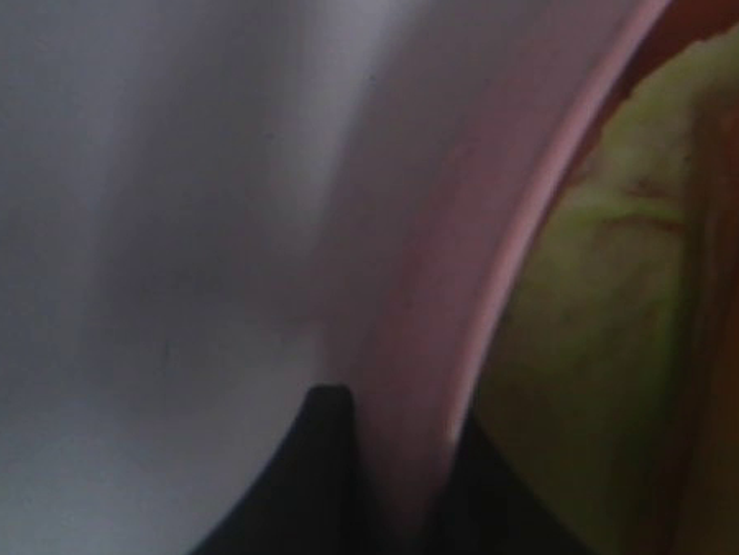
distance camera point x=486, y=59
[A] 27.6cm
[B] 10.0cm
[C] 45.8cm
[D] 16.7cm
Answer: D
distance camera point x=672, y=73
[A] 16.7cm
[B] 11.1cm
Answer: B
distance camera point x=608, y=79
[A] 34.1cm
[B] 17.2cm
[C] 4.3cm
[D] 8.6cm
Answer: D
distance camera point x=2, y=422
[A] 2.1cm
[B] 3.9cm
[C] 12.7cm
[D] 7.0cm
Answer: C
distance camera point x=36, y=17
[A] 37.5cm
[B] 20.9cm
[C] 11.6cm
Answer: C
